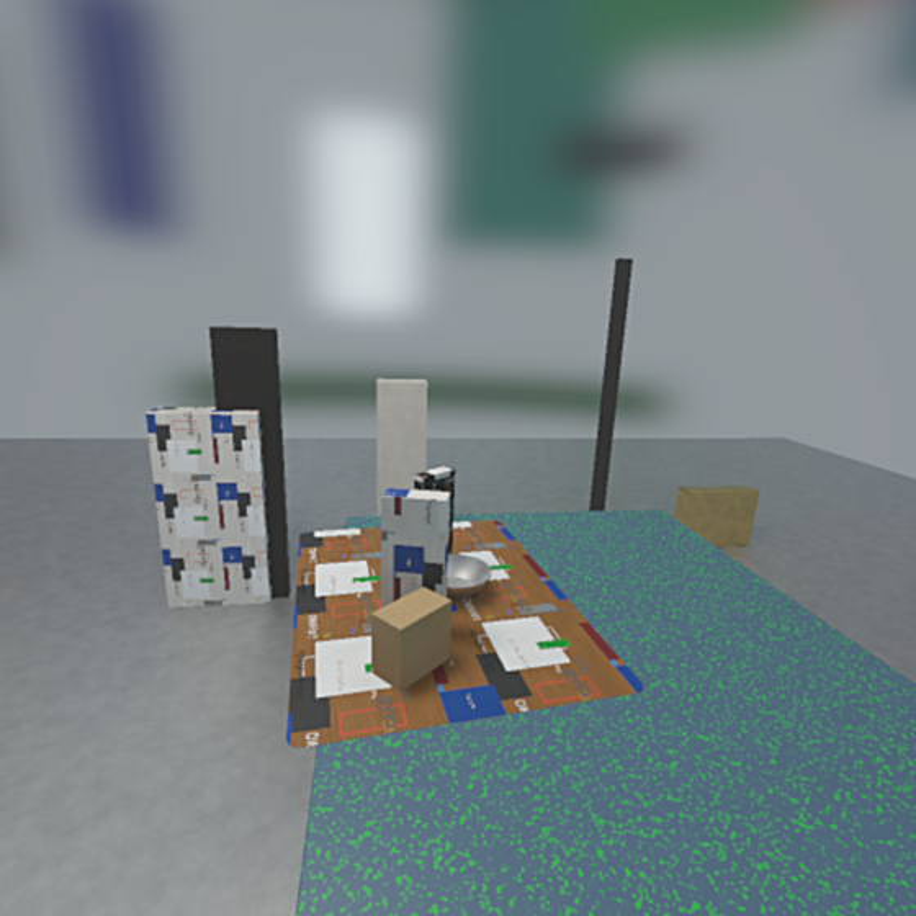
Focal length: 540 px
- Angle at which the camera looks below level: 15°
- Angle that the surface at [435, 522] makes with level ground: 90°
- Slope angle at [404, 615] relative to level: 1°
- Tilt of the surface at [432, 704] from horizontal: 0°
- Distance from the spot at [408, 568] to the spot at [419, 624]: 0.10m
